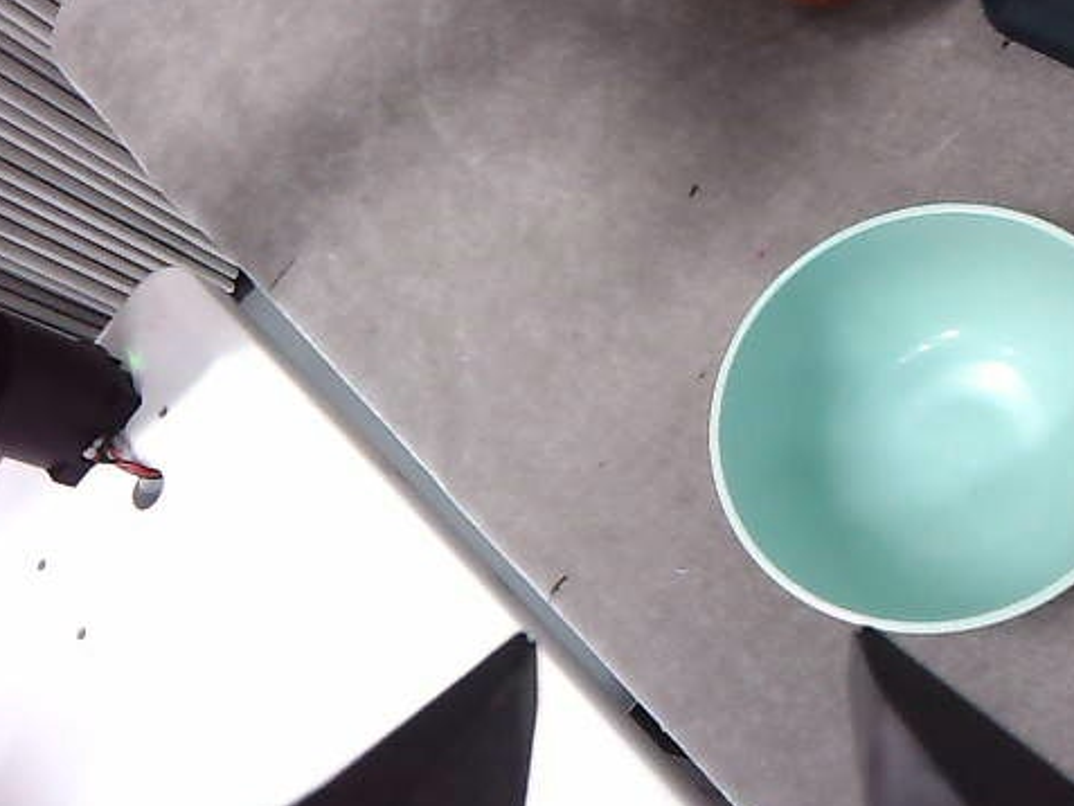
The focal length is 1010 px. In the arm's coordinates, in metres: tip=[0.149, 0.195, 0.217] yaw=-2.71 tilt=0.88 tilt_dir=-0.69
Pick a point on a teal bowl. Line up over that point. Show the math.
Teal bowl: at (937, 406)
Spot straight below the gripper: (1007, 769)
Error right in the picture: about -0.008 m
Error up in the picture: about 0.109 m
Picture right, in the arm's axes = (cos(yaw), sin(yaw)) = (cos(-2.71), sin(-2.71)) = (-0.908, -0.418)
Picture up, in the arm's axes = (-sin(yaw), cos(yaw)) = (0.418, -0.908)
Move = error right * picture right + error up * picture up = -0.008 * (-0.908, -0.418) + 0.109 * (0.418, -0.908) = (0.053, -0.096) m
Target = tip + move = (0.149, 0.195) + (0.053, -0.096) = (0.202, 0.099) m
Distance to move = sqrt(0.053^2 + (-0.096)^2) = 0.110 m
Lined up to begin with (within 0.02 m)? 0.110 >= 0.02, so no
